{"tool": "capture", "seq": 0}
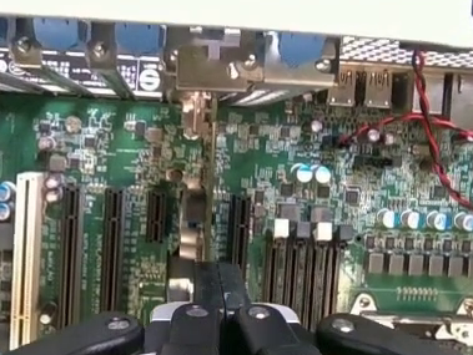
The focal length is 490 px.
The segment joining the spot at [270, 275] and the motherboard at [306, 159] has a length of 6.1 centimeters.
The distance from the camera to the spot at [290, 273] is 25.3 centimeters.
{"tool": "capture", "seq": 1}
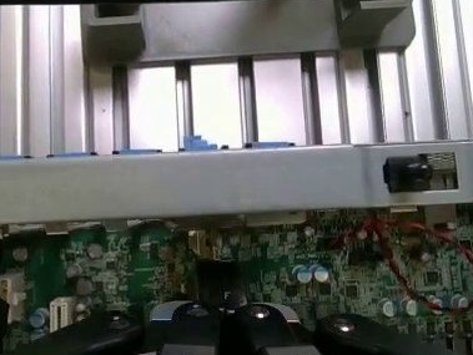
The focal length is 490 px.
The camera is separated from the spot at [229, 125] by 30.3 centimeters.
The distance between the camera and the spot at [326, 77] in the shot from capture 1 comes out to 31.5 centimeters.
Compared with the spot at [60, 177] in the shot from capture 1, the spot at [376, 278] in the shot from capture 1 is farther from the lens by 16.5 centimeters.
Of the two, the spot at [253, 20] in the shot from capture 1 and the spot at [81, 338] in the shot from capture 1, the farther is the spot at [253, 20] in the shot from capture 1.
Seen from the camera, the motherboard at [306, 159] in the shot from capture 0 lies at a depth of 25.3 centimeters.
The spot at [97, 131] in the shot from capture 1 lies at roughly 29.2 centimeters from the camera.
